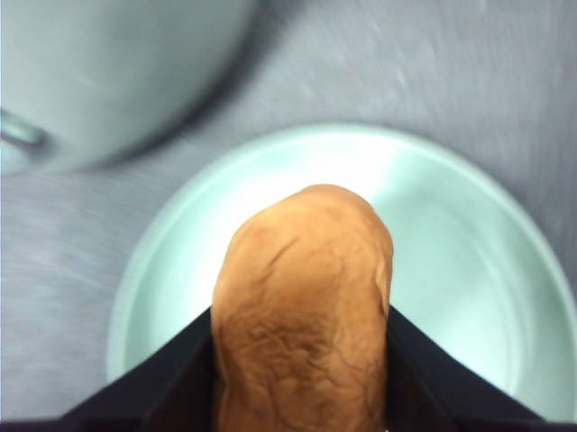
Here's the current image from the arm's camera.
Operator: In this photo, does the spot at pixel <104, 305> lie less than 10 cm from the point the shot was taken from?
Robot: No
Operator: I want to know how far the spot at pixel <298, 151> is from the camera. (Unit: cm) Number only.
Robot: 20.9
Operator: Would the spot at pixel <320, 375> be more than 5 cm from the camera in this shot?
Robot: Yes
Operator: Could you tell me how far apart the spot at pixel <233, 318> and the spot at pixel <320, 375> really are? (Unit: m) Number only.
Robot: 0.022
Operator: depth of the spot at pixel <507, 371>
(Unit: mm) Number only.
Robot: 178
